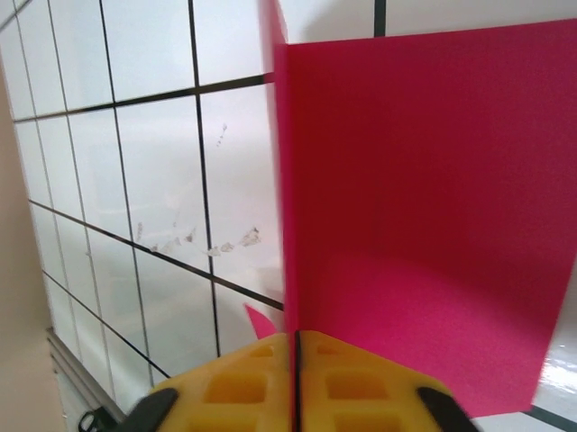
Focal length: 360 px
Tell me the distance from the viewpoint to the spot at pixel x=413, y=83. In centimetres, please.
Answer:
9.9 centimetres
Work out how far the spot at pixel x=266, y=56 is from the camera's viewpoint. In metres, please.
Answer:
0.141 metres
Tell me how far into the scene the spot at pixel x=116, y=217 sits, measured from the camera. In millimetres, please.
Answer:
278 millimetres
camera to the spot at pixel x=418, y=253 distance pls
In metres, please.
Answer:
0.109 metres
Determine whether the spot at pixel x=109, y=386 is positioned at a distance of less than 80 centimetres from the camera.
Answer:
yes
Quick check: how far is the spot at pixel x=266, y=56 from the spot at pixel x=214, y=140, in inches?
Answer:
2.0 inches
